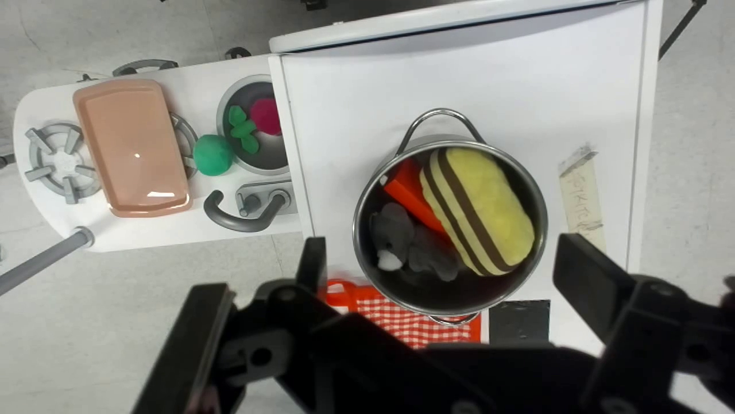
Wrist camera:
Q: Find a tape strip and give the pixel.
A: 582,198
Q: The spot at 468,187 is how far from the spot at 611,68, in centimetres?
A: 13.3
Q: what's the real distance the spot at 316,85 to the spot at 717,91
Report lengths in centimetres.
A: 117.8
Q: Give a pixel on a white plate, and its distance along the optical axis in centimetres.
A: white plate not found
